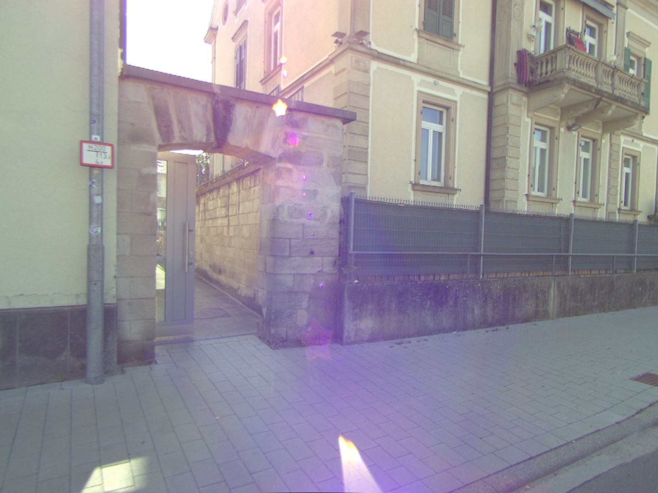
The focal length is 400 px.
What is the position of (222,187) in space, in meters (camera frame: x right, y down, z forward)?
(-2.22, -1.18, 8.37)

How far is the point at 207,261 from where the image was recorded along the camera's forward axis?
9515 mm

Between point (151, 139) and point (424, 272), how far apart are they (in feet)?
13.2

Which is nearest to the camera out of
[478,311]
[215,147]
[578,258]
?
[215,147]

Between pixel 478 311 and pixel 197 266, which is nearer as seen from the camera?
pixel 478 311

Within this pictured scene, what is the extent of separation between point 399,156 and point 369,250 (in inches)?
204

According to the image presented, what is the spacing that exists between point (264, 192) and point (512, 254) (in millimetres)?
4591

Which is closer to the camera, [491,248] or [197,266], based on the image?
[491,248]

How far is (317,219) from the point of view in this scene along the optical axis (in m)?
5.03

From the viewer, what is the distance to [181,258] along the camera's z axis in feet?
16.0

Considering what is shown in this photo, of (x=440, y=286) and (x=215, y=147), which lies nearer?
(x=215, y=147)

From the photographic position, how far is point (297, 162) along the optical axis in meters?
4.84

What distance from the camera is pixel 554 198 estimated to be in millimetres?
12506

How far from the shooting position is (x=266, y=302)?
4.71 m

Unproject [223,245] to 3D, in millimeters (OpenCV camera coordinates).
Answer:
(-2172, -16, 8228)

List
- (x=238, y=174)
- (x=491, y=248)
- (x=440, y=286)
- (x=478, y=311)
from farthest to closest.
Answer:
(x=238, y=174) > (x=491, y=248) > (x=478, y=311) > (x=440, y=286)

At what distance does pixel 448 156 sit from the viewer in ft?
35.4

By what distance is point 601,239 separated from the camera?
8.69m

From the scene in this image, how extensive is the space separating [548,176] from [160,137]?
11907 millimetres

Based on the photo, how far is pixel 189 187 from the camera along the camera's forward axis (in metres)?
4.95

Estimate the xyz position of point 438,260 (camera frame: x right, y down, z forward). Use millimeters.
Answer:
(1637, 200, 6162)

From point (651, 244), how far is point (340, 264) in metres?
8.93

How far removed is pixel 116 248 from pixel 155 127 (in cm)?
123
